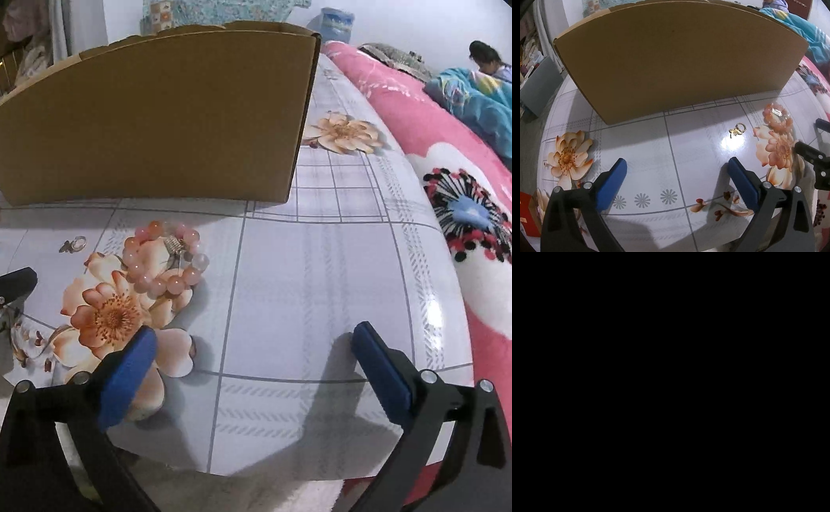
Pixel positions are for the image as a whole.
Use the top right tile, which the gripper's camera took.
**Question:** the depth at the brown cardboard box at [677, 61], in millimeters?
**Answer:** About 89 millimeters.

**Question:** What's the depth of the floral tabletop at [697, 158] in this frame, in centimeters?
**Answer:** About 11.9 centimeters.

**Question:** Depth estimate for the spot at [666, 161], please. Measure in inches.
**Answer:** About 4.7 inches.

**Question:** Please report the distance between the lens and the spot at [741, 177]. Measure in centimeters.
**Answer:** About 8.1 centimeters.

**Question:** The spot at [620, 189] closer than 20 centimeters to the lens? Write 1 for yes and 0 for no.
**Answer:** 1

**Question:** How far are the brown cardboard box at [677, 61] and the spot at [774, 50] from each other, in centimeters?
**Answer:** About 11.3 centimeters.

